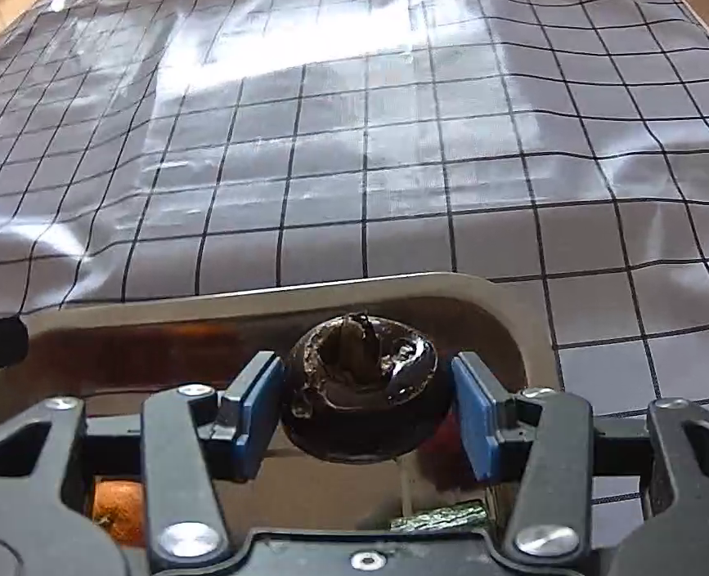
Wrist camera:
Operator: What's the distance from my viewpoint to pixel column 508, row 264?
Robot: roughly 27.1 centimetres
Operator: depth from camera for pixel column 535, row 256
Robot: roughly 27.1 centimetres
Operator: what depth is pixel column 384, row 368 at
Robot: roughly 13.0 centimetres
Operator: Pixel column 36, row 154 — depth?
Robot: roughly 40.1 centimetres
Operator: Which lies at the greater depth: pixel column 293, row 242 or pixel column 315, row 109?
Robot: pixel column 315, row 109
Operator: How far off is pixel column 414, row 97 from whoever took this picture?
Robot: roughly 33.8 centimetres
